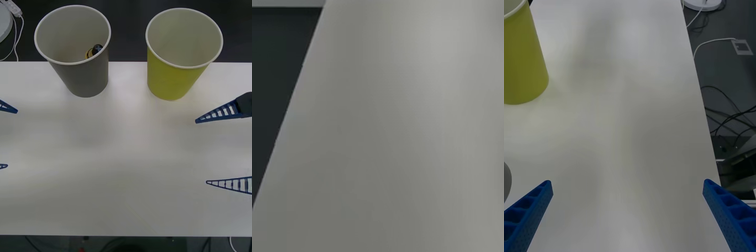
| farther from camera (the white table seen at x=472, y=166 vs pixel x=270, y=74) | Pixel x=270, y=74. |
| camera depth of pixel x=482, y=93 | 63 centimetres. |
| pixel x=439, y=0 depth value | 79 centimetres. |
